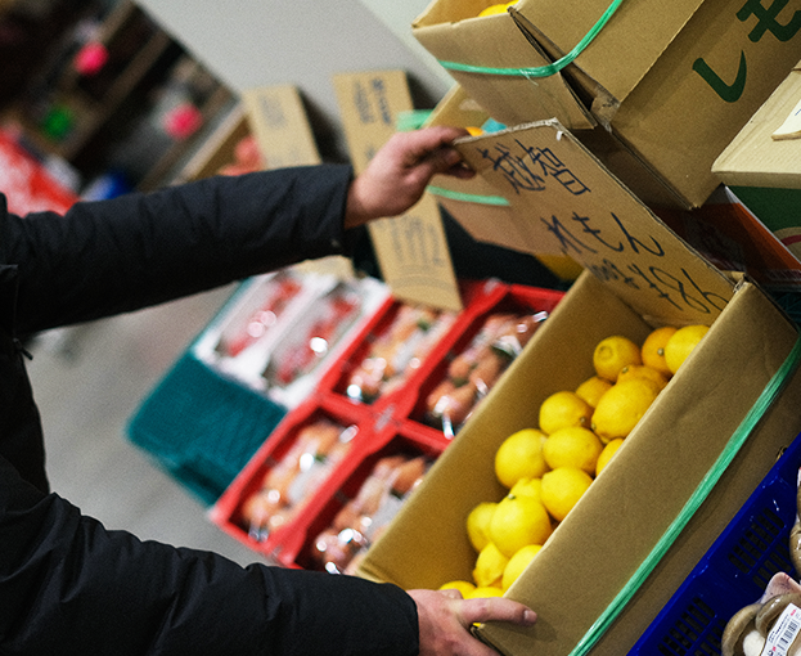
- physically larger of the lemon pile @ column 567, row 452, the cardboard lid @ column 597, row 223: The lemon pile.
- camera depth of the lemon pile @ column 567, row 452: 1.25 m.
